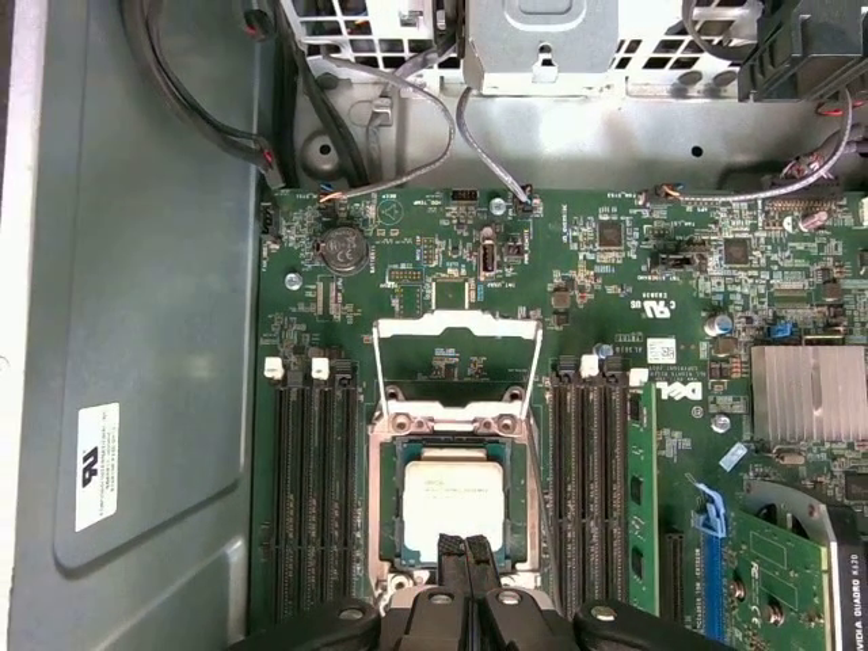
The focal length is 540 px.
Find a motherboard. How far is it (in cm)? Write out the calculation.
Position in the image: (606, 383)
Edge pixels: (558, 603), (562, 191)
Size in the image = √((562 - 558)² + (603 - 191)²) = 412 px
Real size ≈ 18.5 cm
Distance from the camera = focal length × real size / size in the image = 540 × 18.5 / 412 = 24.2 cm
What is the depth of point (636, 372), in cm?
22.3
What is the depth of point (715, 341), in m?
0.242
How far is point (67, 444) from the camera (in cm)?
12.5
